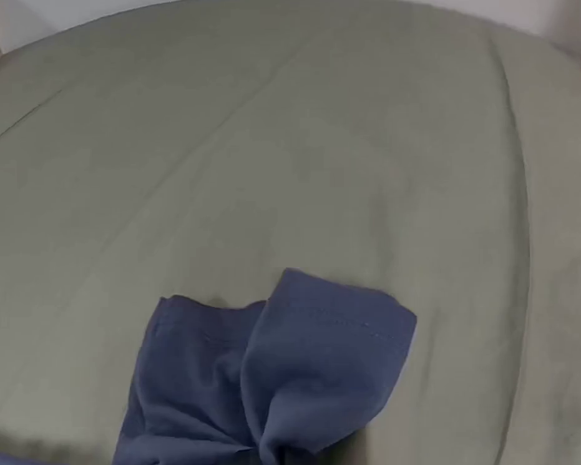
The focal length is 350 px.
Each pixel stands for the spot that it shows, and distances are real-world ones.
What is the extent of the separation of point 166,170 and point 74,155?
9.7 centimetres

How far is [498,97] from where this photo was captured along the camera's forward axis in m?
0.304

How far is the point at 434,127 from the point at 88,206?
247 mm

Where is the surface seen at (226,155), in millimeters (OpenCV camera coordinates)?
(-40, -51, 227)

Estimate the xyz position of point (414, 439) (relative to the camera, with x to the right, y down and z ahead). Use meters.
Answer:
(0.048, 0.075, 0.111)

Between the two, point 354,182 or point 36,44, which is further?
point 36,44

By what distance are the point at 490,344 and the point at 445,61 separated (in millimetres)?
342

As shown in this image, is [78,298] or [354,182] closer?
[78,298]

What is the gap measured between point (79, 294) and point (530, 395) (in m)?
0.221

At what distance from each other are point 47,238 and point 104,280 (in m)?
0.065

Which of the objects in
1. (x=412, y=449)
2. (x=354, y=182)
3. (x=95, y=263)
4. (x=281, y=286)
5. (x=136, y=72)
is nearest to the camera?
(x=412, y=449)

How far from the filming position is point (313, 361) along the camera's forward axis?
12.2 centimetres

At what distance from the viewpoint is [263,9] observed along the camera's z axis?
520 millimetres

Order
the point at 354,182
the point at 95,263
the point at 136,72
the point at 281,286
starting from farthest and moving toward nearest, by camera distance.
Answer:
1. the point at 136,72
2. the point at 354,182
3. the point at 95,263
4. the point at 281,286

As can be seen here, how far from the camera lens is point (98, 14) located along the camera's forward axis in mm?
708

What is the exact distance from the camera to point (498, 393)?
0.399 feet

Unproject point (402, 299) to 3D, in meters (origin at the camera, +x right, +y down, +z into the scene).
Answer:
(0.051, 0.029, 0.153)

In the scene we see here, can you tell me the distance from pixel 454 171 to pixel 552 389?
5.65 inches

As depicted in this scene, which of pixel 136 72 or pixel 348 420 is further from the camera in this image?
pixel 136 72

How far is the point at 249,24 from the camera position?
455 mm

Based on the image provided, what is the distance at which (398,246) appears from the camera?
0.568ft

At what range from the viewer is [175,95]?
0.977 ft

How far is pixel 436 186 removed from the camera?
0.205 metres
